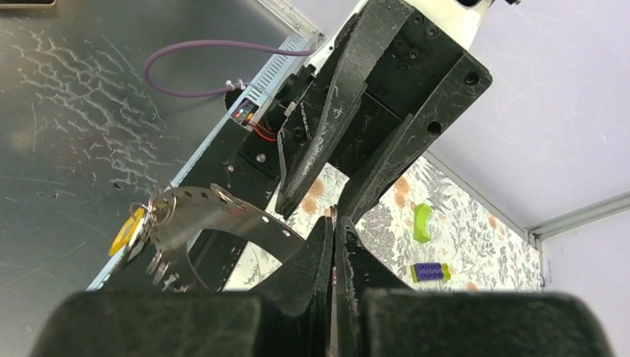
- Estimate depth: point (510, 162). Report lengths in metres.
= 0.928
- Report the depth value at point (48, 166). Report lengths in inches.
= 18.0
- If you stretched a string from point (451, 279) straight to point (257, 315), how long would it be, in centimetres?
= 78.9
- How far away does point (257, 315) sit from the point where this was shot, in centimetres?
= 3.2
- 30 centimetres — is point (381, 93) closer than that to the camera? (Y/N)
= Y
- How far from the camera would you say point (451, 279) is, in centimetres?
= 74.6
